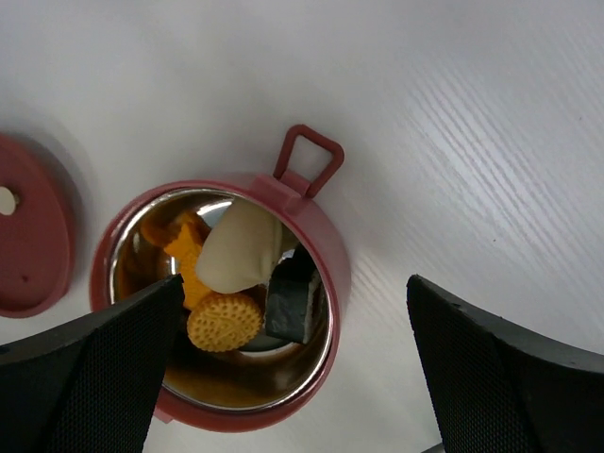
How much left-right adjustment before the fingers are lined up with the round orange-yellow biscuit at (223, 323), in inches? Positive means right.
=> -1.8
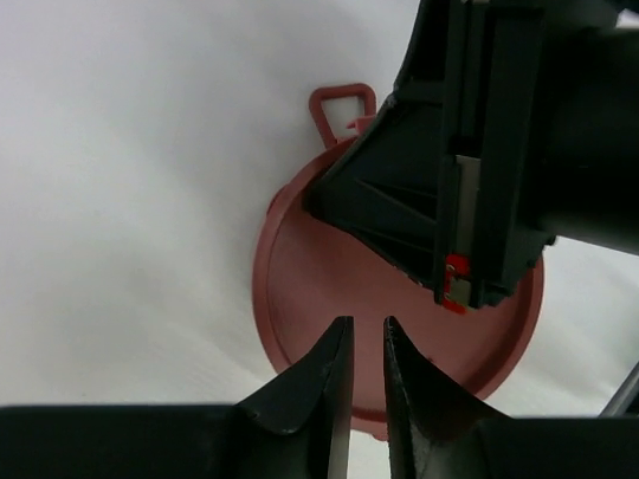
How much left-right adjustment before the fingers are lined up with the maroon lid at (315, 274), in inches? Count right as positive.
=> -0.9
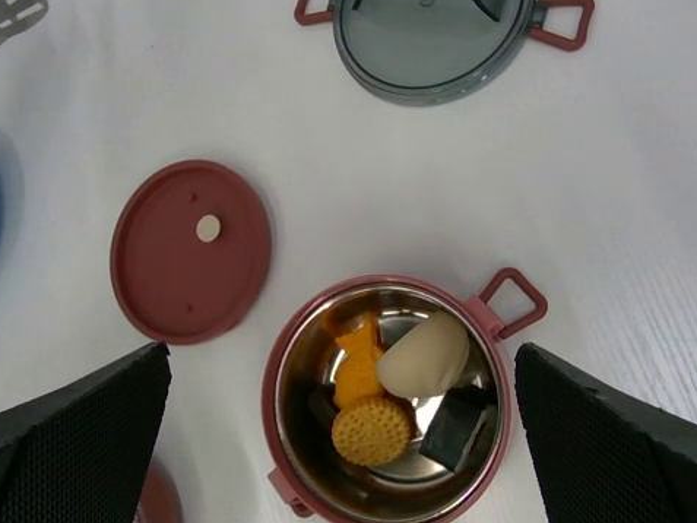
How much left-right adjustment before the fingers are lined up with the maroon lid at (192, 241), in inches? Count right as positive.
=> -4.8
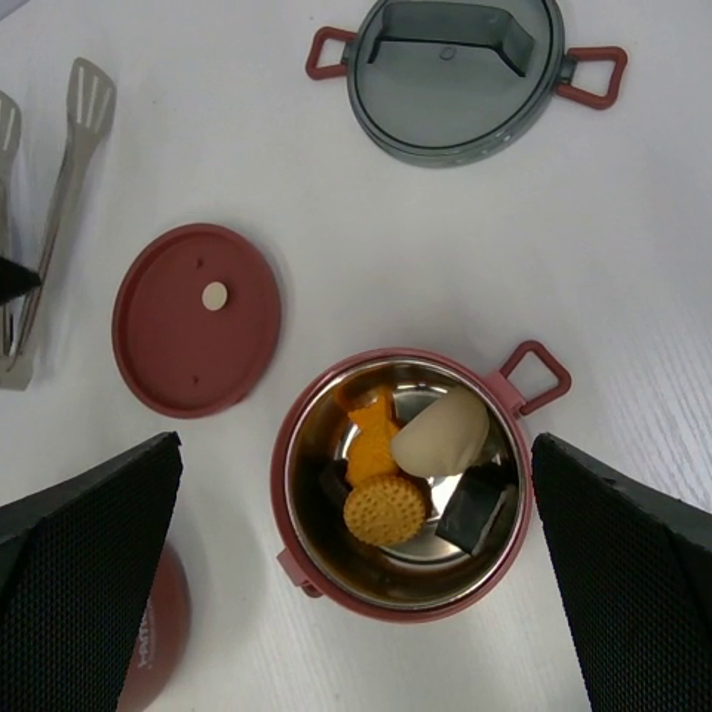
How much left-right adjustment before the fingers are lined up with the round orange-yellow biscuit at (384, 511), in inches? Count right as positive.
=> 0.6
